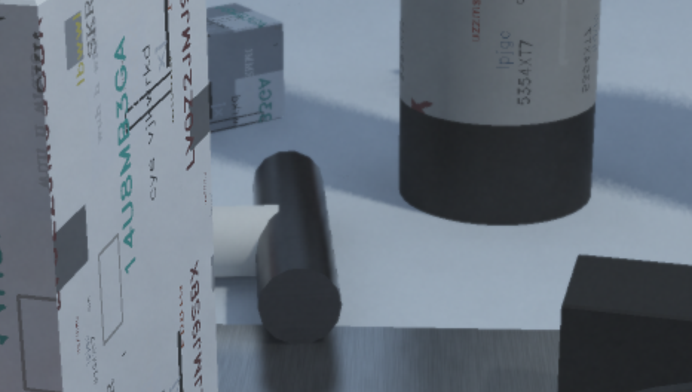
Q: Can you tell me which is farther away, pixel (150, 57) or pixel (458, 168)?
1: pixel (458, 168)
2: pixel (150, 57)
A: 1
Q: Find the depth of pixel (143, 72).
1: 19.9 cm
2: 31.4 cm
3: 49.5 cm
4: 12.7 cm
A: 2
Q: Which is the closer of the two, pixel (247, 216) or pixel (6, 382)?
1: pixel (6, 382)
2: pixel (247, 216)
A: 1
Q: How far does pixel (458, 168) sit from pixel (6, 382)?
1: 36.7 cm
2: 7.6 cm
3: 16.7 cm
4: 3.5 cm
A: 1
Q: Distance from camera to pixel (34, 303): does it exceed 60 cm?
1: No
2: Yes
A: 1
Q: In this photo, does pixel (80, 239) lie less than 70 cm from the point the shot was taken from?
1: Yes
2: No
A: 1
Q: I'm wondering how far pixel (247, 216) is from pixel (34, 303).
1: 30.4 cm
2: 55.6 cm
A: 1
